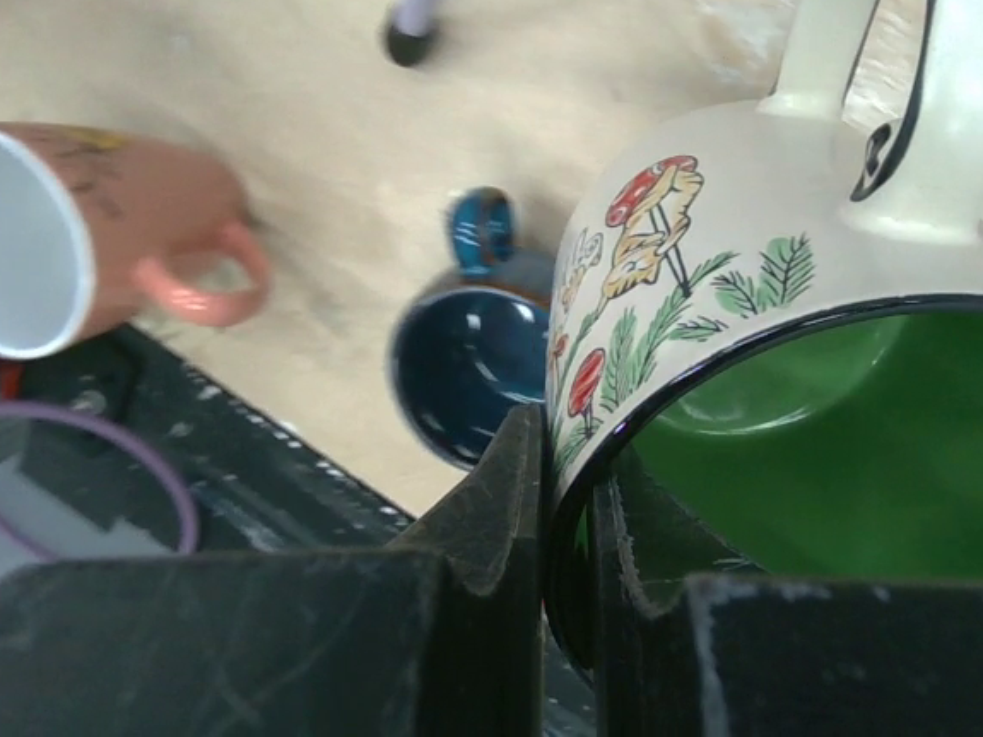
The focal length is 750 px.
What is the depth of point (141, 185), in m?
0.27
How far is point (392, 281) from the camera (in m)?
0.34
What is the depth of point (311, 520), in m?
0.39
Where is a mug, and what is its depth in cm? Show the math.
Location: (0, 248)
Edge pixels: (73, 126), (83, 338)
Apparent size = sqrt((83 - 73)^2 + (338 - 126)^2) = 212 px
True size ≈ 7.6 cm
Depth = focal length * true size / apparent size = 750 * 7.6 / 212 = 26.9 cm
